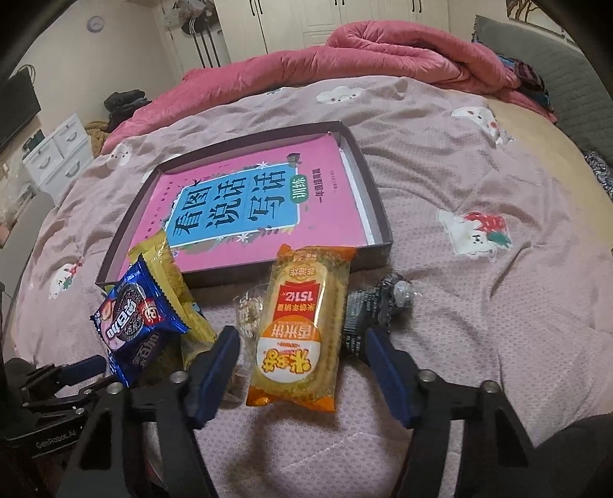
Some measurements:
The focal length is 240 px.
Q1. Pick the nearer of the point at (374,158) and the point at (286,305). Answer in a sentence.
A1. Between the point at (374,158) and the point at (286,305), the lens is nearest to the point at (286,305).

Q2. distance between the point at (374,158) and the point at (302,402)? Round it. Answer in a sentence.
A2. Between the point at (374,158) and the point at (302,402), the distance is 10 in.

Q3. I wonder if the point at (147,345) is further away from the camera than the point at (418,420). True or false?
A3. true

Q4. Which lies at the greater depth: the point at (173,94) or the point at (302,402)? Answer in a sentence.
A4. Depth comparison of the point at (173,94) and the point at (302,402): the farther is the point at (173,94).

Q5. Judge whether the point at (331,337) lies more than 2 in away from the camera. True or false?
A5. true

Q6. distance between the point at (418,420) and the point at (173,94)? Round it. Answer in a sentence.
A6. Going straight from the point at (418,420) to the point at (173,94) covers 40 in.

